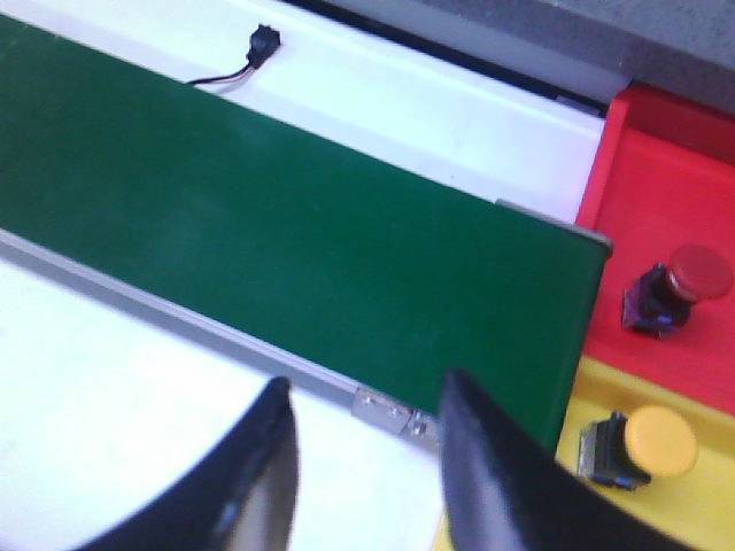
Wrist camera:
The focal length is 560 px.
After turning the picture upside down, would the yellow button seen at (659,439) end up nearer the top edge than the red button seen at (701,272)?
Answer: Yes.
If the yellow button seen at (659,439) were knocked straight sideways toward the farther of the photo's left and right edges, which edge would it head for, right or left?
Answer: Left.
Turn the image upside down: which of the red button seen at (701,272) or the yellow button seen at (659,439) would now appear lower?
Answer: The red button.
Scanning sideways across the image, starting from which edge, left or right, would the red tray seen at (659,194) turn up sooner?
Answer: Right.
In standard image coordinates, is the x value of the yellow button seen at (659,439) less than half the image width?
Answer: No.
